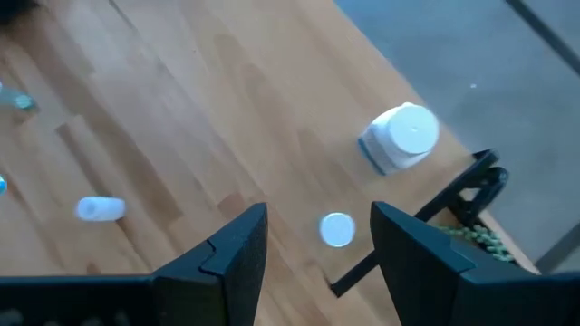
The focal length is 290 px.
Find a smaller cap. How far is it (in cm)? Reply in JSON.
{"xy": [337, 229], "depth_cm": 23.2}
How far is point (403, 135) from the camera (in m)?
0.222
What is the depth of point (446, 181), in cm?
30.1
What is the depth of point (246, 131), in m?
0.307
